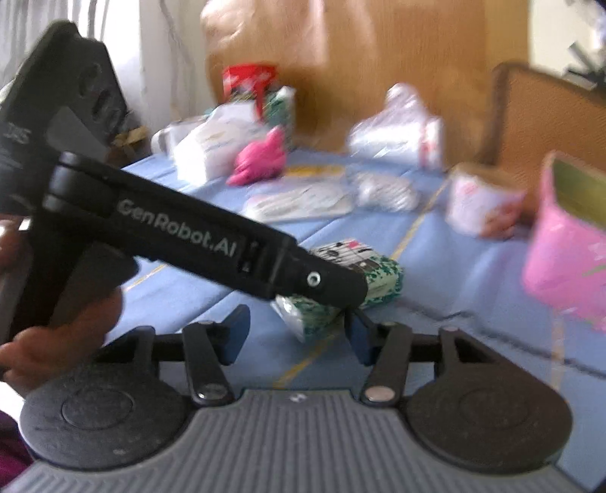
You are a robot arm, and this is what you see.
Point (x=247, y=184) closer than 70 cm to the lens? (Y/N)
Y

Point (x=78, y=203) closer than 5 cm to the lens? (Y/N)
N

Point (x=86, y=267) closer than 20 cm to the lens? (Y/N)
Y

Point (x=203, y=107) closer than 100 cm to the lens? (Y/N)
Y

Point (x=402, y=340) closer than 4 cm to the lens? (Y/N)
N

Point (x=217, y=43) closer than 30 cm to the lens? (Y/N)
N

